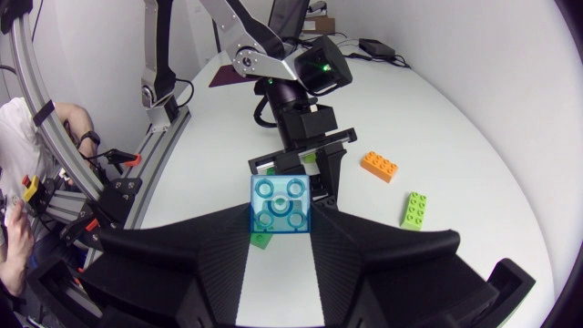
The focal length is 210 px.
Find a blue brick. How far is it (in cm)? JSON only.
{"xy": [283, 205], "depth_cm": 10.5}
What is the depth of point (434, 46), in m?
0.585
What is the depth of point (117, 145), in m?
1.106
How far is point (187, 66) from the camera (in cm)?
224.3
